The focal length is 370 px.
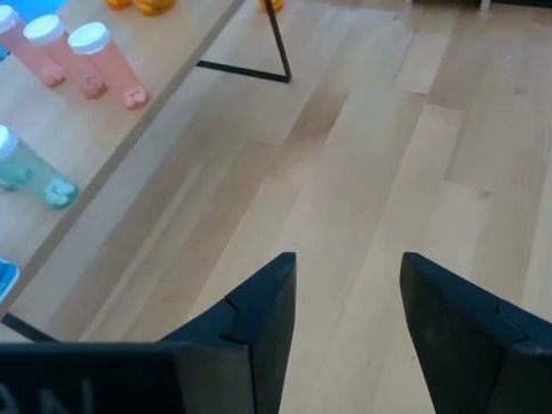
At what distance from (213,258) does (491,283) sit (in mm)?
273

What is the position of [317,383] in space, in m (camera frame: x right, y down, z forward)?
(0.036, 0.151, 0.314)

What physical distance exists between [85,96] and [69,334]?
237mm

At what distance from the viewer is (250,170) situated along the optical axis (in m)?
0.444

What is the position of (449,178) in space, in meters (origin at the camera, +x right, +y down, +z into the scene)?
(0.183, -0.030, 0.376)

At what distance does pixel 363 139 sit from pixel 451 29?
8.67 inches

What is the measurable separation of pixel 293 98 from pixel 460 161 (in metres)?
0.223

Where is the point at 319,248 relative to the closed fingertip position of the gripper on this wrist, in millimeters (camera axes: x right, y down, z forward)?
(23, 22, 267)

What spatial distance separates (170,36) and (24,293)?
1.047ft

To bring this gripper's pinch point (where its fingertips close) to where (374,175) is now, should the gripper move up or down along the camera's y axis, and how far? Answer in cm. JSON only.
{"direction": "up", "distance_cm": 5.5}

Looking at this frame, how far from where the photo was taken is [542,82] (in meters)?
0.407

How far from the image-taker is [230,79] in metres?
0.531

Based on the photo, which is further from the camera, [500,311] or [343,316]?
[343,316]

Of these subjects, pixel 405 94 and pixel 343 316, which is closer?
pixel 343 316

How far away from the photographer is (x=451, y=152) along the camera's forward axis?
391 mm

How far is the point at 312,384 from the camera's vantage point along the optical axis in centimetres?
31.5

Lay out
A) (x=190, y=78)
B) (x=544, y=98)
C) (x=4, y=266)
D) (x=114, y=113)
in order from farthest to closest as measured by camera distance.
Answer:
(x=190, y=78) → (x=544, y=98) → (x=114, y=113) → (x=4, y=266)

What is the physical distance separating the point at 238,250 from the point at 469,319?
34.1cm

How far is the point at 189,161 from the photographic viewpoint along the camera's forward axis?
473 mm

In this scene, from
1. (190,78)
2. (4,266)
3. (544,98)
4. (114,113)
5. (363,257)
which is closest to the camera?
(4,266)

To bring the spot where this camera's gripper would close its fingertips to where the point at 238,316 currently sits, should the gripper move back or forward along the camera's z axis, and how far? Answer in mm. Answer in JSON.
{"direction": "back", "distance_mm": 38}

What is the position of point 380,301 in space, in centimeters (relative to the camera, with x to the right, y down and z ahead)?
(9.6, 8.7, 33.4)

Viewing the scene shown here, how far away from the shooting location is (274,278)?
0.088 metres

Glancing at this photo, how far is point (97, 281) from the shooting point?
1.376 ft

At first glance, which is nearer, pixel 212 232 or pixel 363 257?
pixel 363 257

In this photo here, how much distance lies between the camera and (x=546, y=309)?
29.4 cm

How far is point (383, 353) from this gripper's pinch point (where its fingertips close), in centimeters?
24.1
